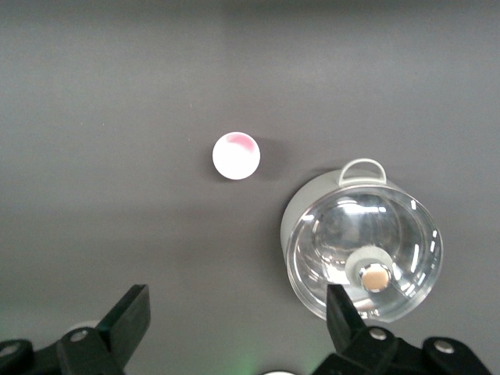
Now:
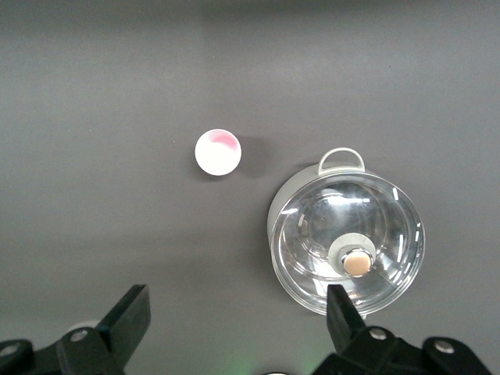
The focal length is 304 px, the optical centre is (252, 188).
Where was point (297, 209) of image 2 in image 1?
[313, 217]
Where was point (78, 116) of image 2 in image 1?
[91, 110]
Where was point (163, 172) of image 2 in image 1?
[177, 170]
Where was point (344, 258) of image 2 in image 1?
[361, 272]
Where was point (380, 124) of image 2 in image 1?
[402, 132]
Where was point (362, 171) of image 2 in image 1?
[384, 183]
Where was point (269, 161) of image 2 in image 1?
[285, 164]
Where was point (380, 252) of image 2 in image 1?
[394, 263]
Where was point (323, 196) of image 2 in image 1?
[340, 203]
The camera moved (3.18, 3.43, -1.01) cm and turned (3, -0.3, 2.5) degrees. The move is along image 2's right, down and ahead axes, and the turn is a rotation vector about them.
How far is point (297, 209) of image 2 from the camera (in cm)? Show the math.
In image 1: (313, 217)
Lens distortion: small
Corrected for the turn = (313, 217) rotated by (-3, 0.3, -2.5) degrees = (317, 230)
Shift in y = 230 - 209 = 21 px
Pixels from centre = 230 - 188 = 42 px
Depth = (focal length · move down - pixels from centre · move ahead) / shift = (304 · 3.43 - 42 · (-1.01)) / 21 = (1042.72 - (-42.42)) / 21 = 1085.14 / 21 = 51.7 cm
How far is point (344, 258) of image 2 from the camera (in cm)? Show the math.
In image 1: (361, 272)
Lens distortion: small
Corrected for the turn = (361, 272) rotated by (-3, 0.3, -2.5) degrees = (369, 285)
Shift in y = 285 - 258 = 27 px
Pixels from centre = 285 - 188 = 97 px
Depth = (focal length · move down - pixels from centre · move ahead) / shift = (304 · 3.43 - 97 · (-1.01)) / 27 = (1042.72 - (-97.97)) / 27 = 1140.69 / 27 = 42.2 cm
